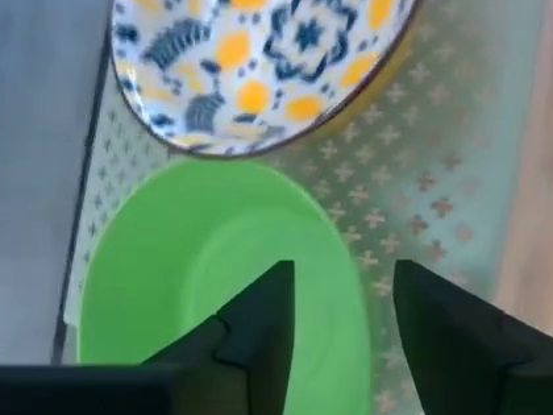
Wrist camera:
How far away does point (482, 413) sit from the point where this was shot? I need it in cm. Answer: Approximately 6.2 centimeters
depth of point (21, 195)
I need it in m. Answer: Approximately 2.030 meters
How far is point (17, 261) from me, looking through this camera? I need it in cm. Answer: Approximately 200.4 centimeters
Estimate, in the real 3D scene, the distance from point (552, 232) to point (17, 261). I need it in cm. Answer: Approximately 222.0 centimeters
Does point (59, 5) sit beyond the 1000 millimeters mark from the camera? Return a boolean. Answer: True
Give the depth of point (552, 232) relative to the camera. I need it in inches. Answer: Approximately 9.4 inches
